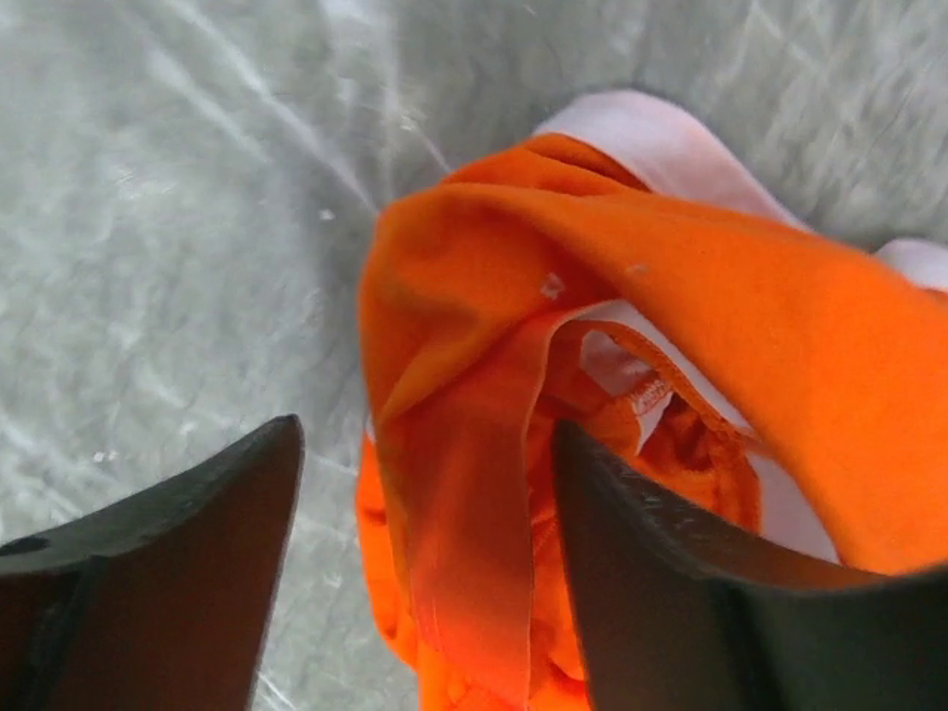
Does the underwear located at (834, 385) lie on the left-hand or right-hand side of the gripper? right
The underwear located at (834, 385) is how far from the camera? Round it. around 4 inches
